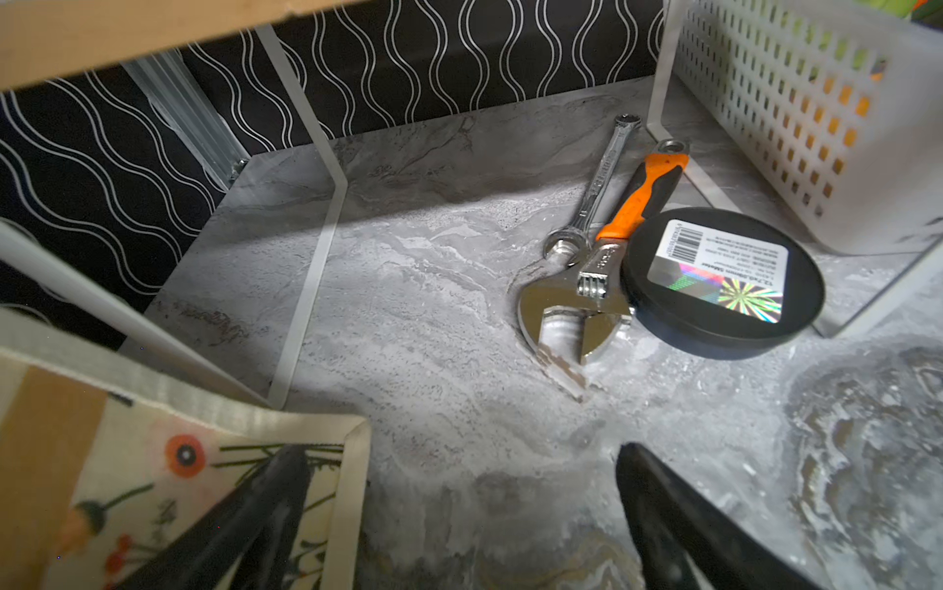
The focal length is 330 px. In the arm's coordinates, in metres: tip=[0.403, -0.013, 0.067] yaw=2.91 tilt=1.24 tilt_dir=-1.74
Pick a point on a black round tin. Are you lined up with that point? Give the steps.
Black round tin: pixel (725, 286)
Going straight down, the gripper lands at: (484, 512)
Offset right in the picture ≈ 0.123 m
Offset up in the picture ≈ 0.075 m
Picture right, in the arm's axes = (cos(yaw), sin(yaw)) = (cos(2.91), sin(2.91)) = (-0.973, 0.230)
Picture up, in the arm's axes = (-sin(yaw), cos(yaw)) = (-0.230, -0.973)
Move = offset right * picture right + offset up * picture up = 0.123 * (-0.973, 0.230) + 0.075 * (-0.230, -0.973) = (-0.137, -0.045) m
Target = tip + move = (0.403, -0.013) + (-0.137, -0.045) = (0.266, -0.058) m
Length of the move = sqrt((-0.137)^2 + (-0.045)^2) = 0.144 m
Lined up (within 0.02 m)? 0.144 >= 0.02, so no
